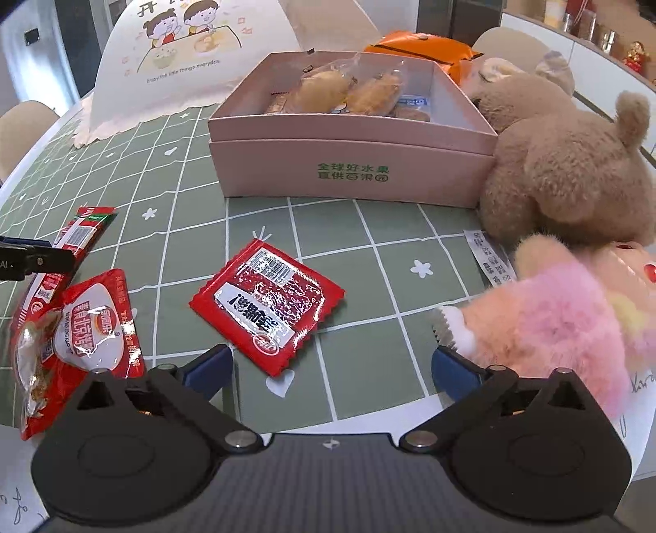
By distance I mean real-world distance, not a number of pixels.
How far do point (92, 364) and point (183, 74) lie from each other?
405 millimetres

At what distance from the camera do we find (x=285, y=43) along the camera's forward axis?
334 millimetres

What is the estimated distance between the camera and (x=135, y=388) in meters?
0.072

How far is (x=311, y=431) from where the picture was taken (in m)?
0.132

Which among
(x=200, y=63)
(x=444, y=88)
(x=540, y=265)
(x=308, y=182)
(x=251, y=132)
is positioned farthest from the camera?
(x=200, y=63)

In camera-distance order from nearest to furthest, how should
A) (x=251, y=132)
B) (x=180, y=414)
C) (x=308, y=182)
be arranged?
(x=180, y=414) → (x=251, y=132) → (x=308, y=182)

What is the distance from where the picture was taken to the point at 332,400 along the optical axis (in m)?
0.141

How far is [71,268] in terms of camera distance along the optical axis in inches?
6.74

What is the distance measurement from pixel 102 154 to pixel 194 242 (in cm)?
26.3

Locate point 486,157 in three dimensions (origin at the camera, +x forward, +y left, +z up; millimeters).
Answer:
(179, -106, 81)

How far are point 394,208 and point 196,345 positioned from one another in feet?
0.532

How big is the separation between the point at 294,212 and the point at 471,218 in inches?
5.23

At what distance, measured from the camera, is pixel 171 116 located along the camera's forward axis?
33.5 centimetres

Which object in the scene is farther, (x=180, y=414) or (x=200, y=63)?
(x=200, y=63)

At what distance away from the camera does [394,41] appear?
1.022 feet

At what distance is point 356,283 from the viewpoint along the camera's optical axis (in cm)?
17.9

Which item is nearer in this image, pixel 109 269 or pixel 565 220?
pixel 565 220

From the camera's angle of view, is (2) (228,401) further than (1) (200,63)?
No

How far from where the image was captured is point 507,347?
0.125 meters

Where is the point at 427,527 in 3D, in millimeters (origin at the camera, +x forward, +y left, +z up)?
(33, -15, -39)

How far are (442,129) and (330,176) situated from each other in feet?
0.273

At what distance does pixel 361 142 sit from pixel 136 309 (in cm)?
18.0

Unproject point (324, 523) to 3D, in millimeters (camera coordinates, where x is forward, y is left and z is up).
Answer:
(35, 1, -38)
